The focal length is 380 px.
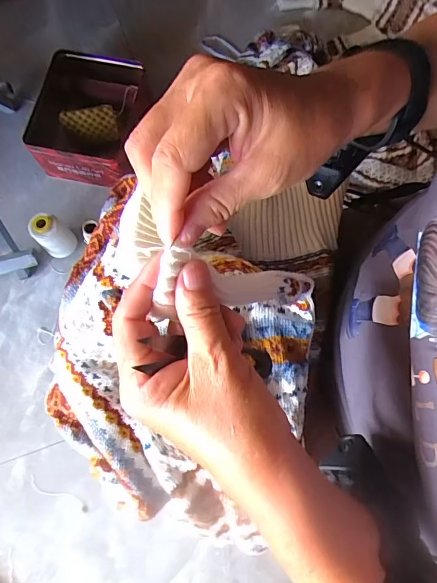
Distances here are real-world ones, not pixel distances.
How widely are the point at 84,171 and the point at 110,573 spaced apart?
720 mm

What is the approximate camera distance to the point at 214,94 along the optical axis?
6.50 inches

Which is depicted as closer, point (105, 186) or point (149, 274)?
point (149, 274)

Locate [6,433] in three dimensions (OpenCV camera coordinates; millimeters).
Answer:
(-378, 253, 686)

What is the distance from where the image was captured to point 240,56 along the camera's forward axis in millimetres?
864

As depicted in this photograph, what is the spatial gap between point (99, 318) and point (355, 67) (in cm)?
25.3

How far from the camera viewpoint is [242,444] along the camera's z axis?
17.6cm

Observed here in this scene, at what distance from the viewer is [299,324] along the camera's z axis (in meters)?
0.306

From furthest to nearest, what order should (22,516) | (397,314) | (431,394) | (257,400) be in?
(22,516)
(397,314)
(431,394)
(257,400)

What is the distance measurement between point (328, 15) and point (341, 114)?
0.875 m

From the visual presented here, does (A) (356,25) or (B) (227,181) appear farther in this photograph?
(A) (356,25)

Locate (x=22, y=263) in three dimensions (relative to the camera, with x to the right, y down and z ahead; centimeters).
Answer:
(-35.2, -5.0, 69.1)

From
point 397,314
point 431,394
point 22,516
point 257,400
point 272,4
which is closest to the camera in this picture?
point 257,400

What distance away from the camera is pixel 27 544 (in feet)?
2.127

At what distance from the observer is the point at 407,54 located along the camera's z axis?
233mm

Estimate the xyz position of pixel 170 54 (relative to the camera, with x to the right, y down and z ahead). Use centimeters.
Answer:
(-11.1, -54.3, 87.9)

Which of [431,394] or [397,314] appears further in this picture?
[397,314]

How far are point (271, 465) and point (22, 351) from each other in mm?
676

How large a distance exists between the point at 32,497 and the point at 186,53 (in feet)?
3.197

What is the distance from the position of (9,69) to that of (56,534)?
966mm

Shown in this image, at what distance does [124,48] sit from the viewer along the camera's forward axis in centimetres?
85.8

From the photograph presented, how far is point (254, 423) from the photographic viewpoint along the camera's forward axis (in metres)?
0.178

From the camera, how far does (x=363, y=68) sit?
226 mm
